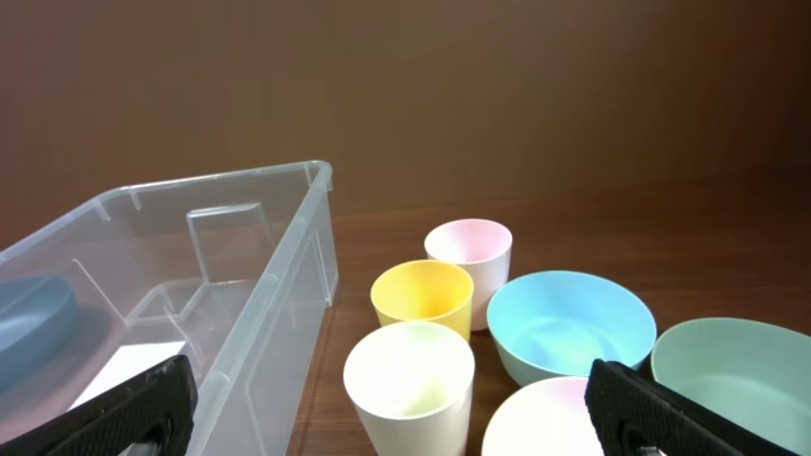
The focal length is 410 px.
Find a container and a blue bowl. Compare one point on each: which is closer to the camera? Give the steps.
Container: at (193, 259), depth ≈ 49.8 cm
Blue bowl: at (567, 318), depth ≈ 36.4 cm
Compare the depths: 36.4 < 49.8
Closer: blue bowl
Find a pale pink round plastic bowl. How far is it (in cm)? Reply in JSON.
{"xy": [539, 424], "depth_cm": 25.8}
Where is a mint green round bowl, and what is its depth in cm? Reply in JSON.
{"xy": [730, 361], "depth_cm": 28.9}
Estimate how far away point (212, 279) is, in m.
0.508
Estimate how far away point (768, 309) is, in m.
0.350
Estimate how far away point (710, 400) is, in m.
0.282
